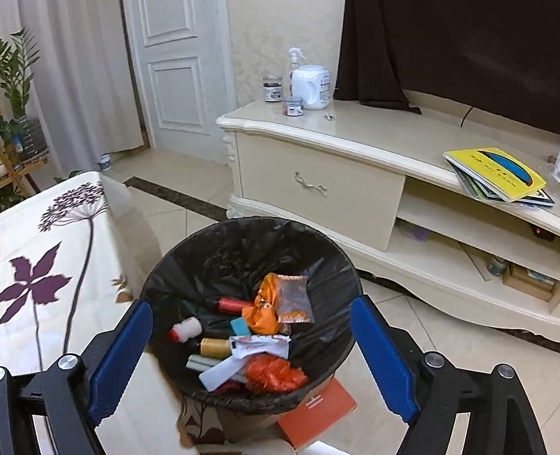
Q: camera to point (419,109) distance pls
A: I'd estimate 102.6 cm.
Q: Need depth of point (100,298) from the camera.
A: It's about 21.6 cm away.
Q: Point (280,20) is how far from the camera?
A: 112.3 cm from the camera.
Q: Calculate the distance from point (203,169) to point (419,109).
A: My estimate is 133.6 cm.
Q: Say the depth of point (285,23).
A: 112.3 cm.
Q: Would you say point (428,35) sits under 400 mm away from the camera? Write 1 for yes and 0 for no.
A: 0
